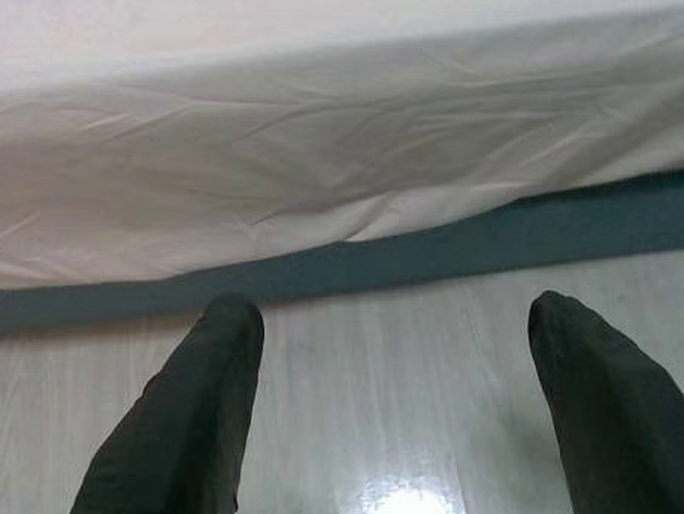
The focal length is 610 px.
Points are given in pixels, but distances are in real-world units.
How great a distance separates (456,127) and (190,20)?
0.230 metres

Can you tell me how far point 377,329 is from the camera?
2.658 ft

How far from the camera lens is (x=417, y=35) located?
1.515ft

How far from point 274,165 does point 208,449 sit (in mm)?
463

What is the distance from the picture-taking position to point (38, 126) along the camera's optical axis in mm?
473

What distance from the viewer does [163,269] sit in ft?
2.064

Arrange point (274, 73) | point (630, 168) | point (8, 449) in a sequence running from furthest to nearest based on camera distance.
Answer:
point (8, 449) → point (630, 168) → point (274, 73)

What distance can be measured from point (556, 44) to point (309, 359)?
0.494 metres

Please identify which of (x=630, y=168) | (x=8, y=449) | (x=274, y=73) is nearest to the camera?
(x=274, y=73)

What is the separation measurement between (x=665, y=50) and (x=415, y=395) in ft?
1.569

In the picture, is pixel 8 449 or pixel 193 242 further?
pixel 8 449

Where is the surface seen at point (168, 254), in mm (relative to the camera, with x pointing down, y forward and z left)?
(-2, 611, 176)

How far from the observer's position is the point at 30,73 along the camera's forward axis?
46.3 centimetres

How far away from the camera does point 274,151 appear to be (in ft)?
1.658

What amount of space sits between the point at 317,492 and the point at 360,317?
0.228m

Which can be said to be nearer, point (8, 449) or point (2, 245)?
point (2, 245)

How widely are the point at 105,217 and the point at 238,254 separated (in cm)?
13.3

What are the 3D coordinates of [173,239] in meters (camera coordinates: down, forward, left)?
(-0.017, 0.593, 0.165)

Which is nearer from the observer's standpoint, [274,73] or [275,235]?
[274,73]

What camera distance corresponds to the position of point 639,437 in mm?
70

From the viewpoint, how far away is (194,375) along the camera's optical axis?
7.6cm

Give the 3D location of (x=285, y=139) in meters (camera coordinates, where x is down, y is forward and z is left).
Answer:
(-0.096, 0.496, 0.046)

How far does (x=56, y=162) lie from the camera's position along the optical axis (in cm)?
50.1
